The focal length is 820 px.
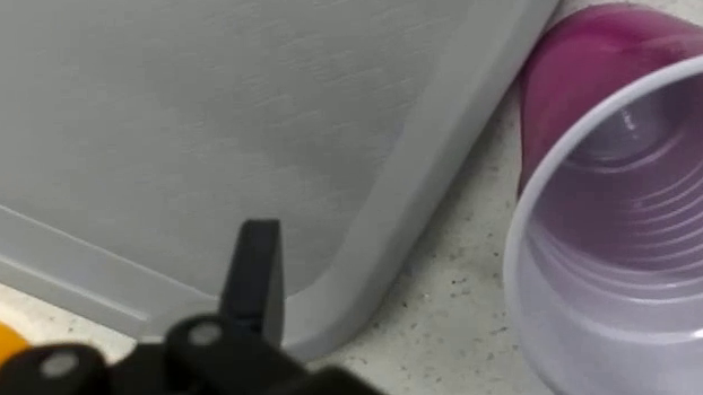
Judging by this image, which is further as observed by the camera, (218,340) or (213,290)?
(213,290)

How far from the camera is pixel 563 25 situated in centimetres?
25.7

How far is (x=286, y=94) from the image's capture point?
0.913ft

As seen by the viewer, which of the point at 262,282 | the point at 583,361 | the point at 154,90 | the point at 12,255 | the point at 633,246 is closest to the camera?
the point at 262,282

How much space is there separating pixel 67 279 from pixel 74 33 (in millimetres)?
91

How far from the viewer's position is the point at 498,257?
12.00 inches

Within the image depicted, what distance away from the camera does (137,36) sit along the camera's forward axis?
272 millimetres

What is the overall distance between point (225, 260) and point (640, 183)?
150 millimetres

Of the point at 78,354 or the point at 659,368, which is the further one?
the point at 659,368

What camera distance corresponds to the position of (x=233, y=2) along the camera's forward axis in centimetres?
26.5

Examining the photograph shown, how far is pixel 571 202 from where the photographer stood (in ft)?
0.878

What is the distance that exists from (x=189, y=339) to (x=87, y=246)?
8.39 inches

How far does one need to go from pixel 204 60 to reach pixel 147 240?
75 millimetres

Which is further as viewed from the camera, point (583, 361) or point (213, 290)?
point (213, 290)

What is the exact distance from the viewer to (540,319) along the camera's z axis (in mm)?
197

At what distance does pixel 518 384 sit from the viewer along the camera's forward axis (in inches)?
12.97

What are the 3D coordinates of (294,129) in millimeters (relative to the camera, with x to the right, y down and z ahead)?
(-20, -24, 284)

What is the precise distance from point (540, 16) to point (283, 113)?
0.300ft

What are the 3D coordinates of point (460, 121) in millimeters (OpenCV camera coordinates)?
(35, -25, 266)

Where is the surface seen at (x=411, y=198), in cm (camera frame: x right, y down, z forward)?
(2.0, 0.0, 27.8)

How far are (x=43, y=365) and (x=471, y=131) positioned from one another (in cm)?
18.3

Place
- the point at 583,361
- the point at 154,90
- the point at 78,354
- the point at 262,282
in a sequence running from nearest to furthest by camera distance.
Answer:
the point at 78,354 → the point at 262,282 → the point at 583,361 → the point at 154,90

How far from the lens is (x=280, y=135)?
0.285 metres
